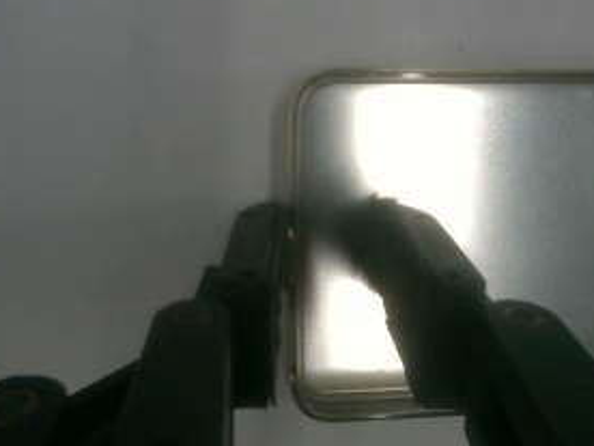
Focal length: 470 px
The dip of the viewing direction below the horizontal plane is 74 deg.
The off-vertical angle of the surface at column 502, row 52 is 90 deg.
